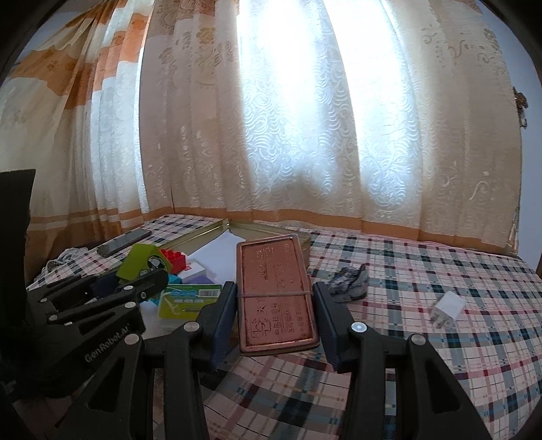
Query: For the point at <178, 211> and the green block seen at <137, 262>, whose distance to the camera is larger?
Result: It's the point at <178, 211>.
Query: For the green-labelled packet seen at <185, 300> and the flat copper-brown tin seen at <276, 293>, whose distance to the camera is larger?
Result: It's the green-labelled packet.
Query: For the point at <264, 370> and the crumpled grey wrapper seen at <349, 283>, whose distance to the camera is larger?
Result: It's the crumpled grey wrapper seen at <349, 283>.
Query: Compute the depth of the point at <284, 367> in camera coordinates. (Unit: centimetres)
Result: Maybe 16.5 cm.
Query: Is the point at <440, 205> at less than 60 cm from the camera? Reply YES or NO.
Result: YES.
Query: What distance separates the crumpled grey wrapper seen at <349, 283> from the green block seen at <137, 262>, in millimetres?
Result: Straight line: 229 mm.
